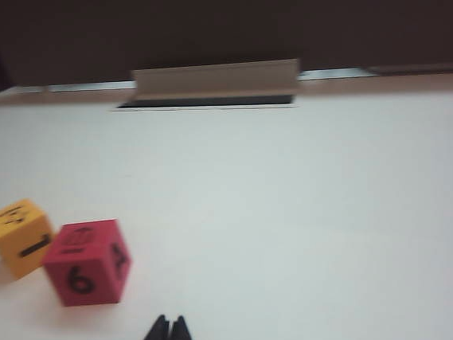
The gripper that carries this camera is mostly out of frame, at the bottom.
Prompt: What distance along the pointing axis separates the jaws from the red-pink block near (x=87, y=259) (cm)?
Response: 14.5 cm

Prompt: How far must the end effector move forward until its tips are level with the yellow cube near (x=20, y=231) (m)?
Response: 0.200 m

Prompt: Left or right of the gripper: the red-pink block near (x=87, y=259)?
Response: left

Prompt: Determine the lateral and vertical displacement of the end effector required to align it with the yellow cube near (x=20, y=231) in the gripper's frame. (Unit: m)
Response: left by 0.166 m, down by 0.126 m

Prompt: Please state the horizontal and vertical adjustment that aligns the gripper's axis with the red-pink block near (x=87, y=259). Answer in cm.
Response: left by 8.5 cm, down by 10.9 cm

